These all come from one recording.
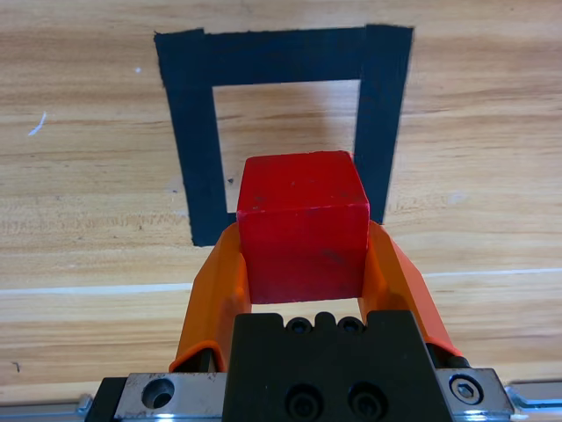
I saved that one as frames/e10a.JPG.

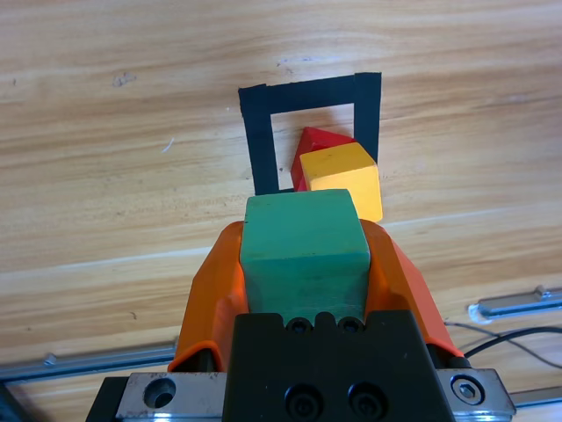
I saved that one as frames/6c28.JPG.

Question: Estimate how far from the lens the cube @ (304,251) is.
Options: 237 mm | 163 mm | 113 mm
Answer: 113 mm

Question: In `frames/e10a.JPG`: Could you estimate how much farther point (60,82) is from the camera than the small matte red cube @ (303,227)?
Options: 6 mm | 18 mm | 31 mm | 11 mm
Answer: 31 mm

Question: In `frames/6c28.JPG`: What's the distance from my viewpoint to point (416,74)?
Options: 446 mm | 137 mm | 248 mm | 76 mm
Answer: 248 mm

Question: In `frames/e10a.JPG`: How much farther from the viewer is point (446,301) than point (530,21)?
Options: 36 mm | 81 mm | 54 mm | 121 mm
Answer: 81 mm

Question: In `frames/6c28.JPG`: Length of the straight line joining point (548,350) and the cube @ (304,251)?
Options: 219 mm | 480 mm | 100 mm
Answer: 480 mm

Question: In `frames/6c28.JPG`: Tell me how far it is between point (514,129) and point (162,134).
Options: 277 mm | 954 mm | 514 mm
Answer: 277 mm

